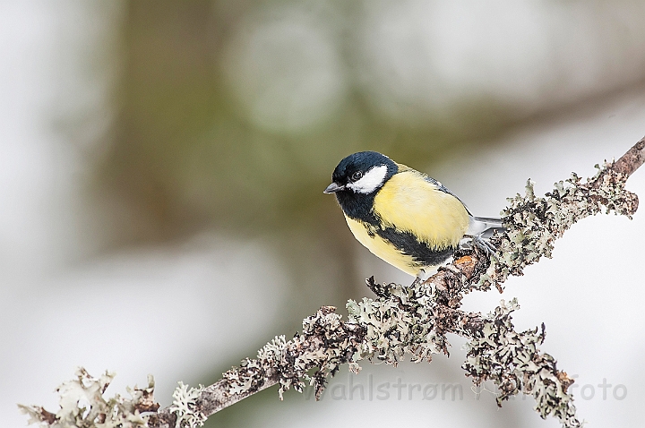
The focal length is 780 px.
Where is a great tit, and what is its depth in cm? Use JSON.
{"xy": [405, 214], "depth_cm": 40.0}
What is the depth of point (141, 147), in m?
0.500
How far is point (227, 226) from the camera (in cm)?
52.5
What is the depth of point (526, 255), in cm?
34.5
